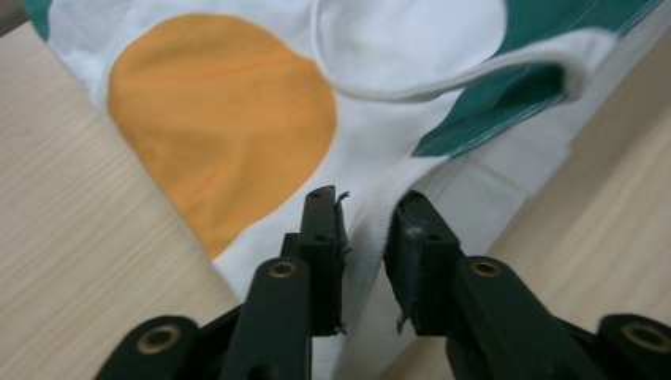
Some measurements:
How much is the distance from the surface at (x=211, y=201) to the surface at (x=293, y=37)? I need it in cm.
Around 11.4 cm
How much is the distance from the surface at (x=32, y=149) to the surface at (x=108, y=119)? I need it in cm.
Around 6.2 cm
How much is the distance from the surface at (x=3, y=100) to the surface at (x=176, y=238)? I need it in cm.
Around 26.9 cm
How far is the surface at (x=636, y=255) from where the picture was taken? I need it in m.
Around 0.122 m
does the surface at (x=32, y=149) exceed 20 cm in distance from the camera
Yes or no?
Yes
